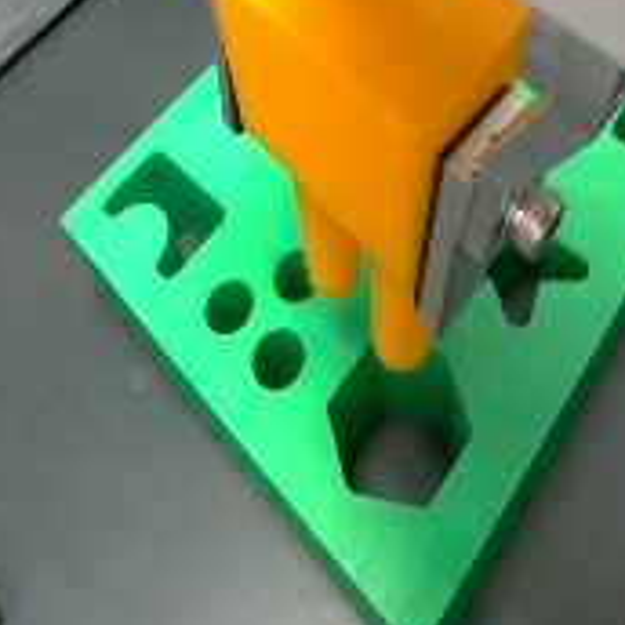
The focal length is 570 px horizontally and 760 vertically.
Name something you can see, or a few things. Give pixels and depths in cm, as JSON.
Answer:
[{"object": "board", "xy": [575, 325], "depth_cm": 21.5}]

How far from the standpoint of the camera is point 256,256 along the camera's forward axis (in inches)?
10.12

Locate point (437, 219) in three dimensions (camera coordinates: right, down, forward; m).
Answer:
(0.026, -0.015, 0.119)

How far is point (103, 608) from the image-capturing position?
0.252 meters

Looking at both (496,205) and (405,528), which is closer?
(496,205)

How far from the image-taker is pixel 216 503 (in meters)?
0.264

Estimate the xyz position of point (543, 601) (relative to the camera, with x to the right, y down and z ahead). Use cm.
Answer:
(9.1, 8.5, 22.2)

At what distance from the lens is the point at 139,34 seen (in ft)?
1.433

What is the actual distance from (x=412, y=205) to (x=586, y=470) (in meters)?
0.167

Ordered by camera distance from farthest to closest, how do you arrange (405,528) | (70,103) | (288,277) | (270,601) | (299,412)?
(70,103) → (288,277) → (270,601) → (299,412) → (405,528)

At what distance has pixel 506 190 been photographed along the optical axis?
111mm

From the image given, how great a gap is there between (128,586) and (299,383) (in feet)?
0.357

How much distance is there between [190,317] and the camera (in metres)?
0.248

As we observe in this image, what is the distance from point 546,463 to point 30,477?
0.246 m

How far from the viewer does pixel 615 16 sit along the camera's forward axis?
63 mm

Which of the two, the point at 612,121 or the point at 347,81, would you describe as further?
the point at 612,121

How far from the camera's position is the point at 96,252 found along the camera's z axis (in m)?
0.275

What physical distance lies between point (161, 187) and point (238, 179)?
0.195 ft
